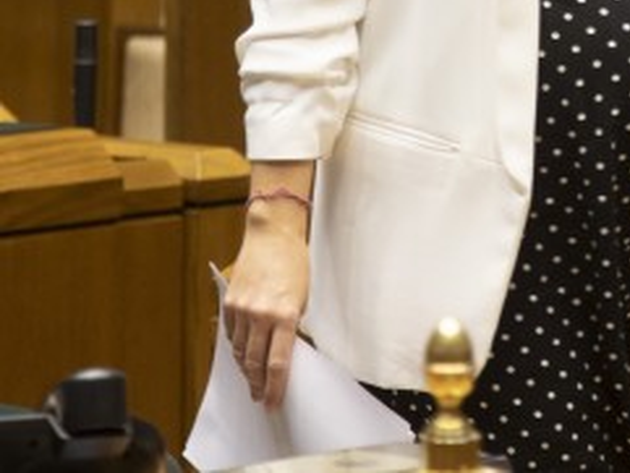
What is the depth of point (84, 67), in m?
4.781
